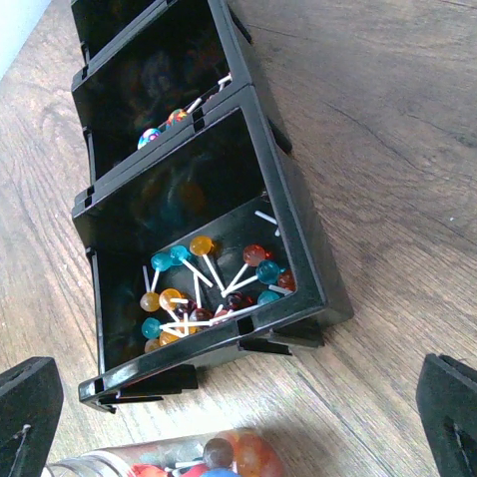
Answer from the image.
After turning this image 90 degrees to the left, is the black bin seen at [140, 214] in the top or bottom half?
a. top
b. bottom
b.
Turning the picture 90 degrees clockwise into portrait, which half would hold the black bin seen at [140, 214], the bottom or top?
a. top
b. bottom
a.
